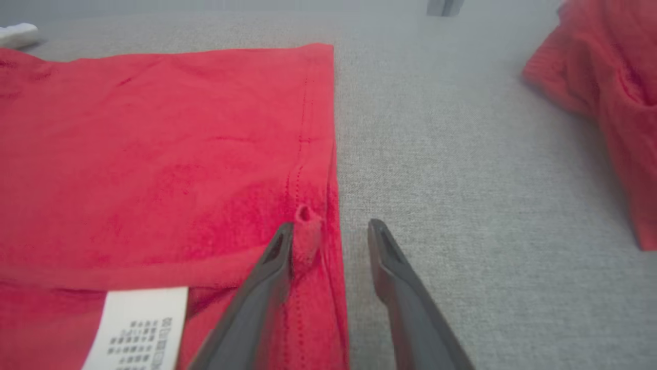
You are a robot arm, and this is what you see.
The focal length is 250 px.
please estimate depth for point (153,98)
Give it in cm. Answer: Approximately 15.6 centimetres.
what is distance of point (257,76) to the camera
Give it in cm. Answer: Approximately 16.9 centimetres.
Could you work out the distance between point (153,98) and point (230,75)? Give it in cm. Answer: Approximately 5.0 centimetres.
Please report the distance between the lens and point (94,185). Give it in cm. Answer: Approximately 12.3 centimetres.
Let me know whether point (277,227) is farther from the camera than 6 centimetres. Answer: Yes.
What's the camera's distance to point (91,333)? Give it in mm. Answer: Approximately 87 millimetres.
